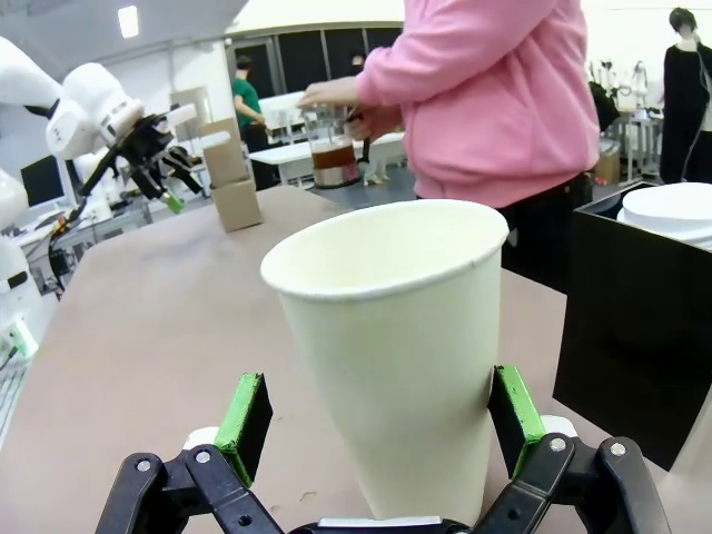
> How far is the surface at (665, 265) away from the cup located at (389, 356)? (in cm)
Approximately 16.0 centimetres.
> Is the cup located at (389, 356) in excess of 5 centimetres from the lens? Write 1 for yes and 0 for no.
1
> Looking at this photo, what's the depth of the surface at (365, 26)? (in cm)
Approximately 604.2 centimetres.
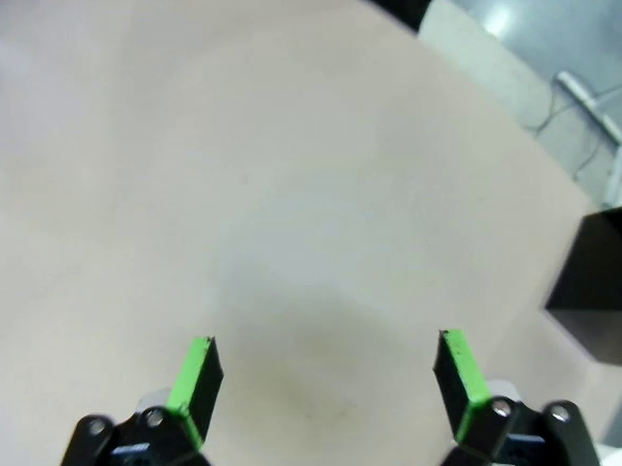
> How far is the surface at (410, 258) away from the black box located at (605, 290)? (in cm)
Approximately 17.1 centimetres.
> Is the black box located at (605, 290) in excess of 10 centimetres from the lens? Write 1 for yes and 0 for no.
1
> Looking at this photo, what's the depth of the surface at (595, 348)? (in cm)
Approximately 29.9 centimetres.
